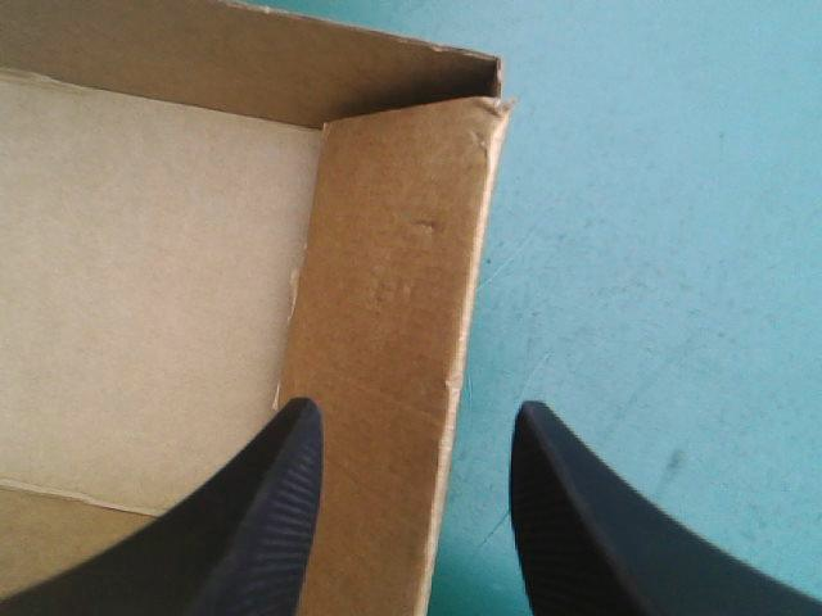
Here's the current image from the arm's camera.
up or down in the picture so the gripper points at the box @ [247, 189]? Judging by the wrist camera, the tool tip reaches alignment with the box @ [247, 189] by moving up.
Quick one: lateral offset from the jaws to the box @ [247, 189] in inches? To be in line with the box @ [247, 189], the fingertips should slide 2.8 inches left.
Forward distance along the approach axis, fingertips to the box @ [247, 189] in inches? Only counting the approach direction, the box @ [247, 189] is forward of the fingertip plane by 6.5 inches.
